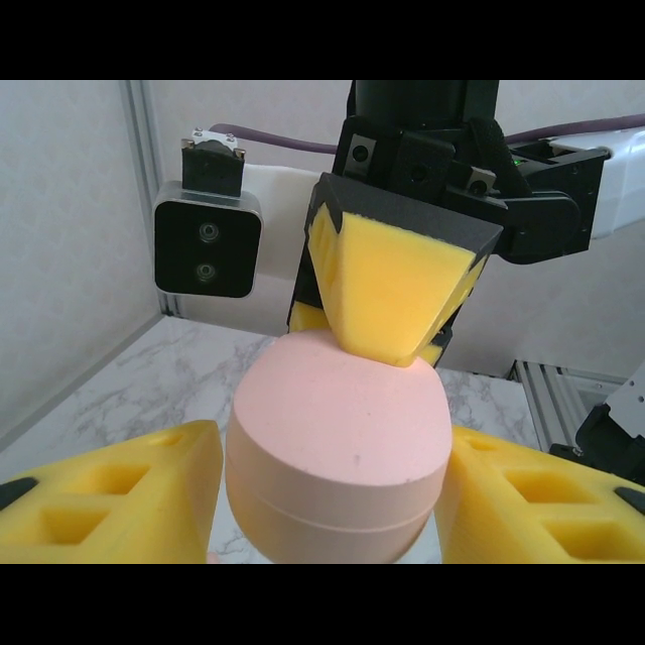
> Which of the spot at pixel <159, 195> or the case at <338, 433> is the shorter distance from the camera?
the case at <338, 433>
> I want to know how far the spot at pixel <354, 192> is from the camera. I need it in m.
about 0.116 metres
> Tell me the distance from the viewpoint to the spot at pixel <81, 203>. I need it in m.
about 0.608 metres
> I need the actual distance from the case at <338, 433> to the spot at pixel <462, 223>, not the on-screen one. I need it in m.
about 0.081 metres
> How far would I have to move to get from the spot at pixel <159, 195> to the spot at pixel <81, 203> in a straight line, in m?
about 0.573 metres
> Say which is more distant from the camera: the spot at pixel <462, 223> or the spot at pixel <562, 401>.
the spot at pixel <562, 401>
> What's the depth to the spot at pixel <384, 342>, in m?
about 0.085 metres
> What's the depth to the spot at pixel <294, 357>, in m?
about 0.077 metres
